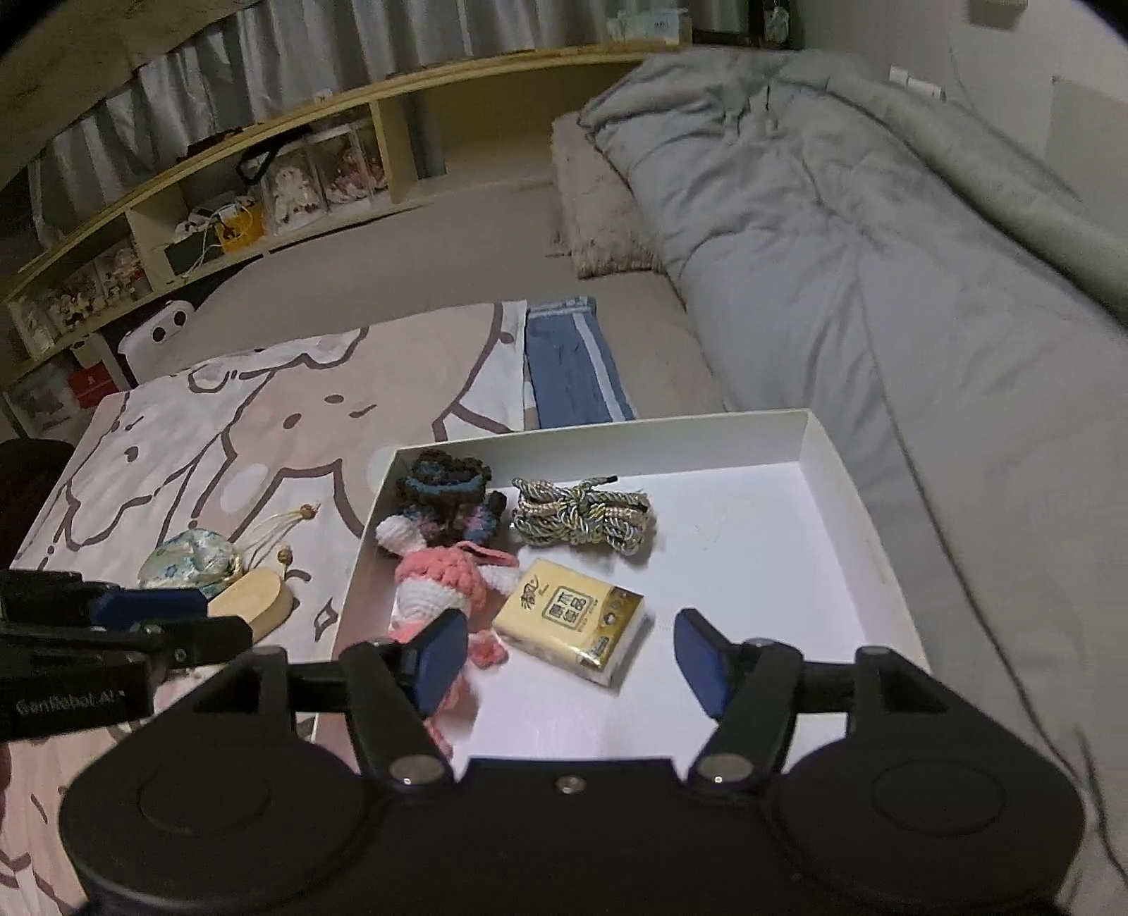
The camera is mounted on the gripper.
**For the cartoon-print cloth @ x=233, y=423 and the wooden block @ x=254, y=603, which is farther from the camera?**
The cartoon-print cloth sits farther back.

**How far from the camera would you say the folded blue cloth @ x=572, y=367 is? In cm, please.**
About 50.7 centimetres from the camera.

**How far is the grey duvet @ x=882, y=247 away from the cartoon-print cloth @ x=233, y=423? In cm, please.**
The distance is about 70.6 centimetres.

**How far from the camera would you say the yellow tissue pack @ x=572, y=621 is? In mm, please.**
About 290 millimetres from the camera.

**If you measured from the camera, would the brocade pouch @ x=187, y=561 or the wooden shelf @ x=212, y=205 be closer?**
That would be the brocade pouch.

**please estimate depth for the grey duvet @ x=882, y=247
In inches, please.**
Around 15.1 inches.

